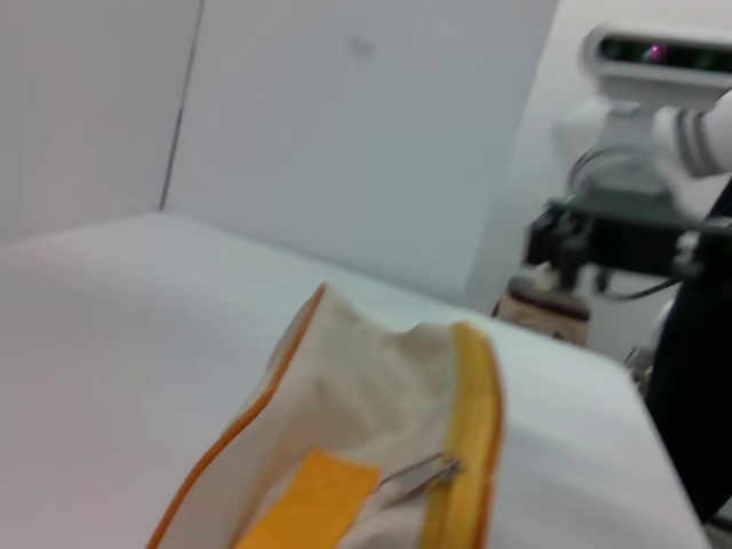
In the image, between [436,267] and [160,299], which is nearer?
[160,299]

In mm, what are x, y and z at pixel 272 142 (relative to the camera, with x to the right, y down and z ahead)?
(-108, -172, 884)

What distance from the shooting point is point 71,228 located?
2.434 ft

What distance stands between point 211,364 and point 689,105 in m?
0.376

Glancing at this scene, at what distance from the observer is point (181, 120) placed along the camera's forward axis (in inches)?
35.55

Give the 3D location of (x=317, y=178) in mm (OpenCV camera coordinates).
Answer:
(-52, -125, 882)

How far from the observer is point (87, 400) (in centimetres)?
43.3

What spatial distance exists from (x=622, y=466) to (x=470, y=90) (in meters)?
0.463

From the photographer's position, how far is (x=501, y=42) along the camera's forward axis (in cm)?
80.6

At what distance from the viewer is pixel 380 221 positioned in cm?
87.8

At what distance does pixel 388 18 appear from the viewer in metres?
0.824

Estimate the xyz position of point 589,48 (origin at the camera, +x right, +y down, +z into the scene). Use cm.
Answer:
(14.8, -14.7, 45.2)

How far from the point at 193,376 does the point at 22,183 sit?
0.285m

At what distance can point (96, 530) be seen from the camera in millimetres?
328

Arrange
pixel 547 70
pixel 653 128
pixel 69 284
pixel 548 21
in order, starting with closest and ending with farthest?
pixel 653 128
pixel 69 284
pixel 548 21
pixel 547 70

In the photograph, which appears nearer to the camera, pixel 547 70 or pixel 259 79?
pixel 259 79

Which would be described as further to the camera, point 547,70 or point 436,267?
point 547,70

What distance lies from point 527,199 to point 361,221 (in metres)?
1.820

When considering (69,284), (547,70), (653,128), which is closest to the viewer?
(653,128)

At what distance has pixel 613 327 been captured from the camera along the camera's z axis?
268.8cm

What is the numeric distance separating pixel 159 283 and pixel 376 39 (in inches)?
15.61

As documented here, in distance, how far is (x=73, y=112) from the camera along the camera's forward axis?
684 millimetres

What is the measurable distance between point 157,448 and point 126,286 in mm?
260
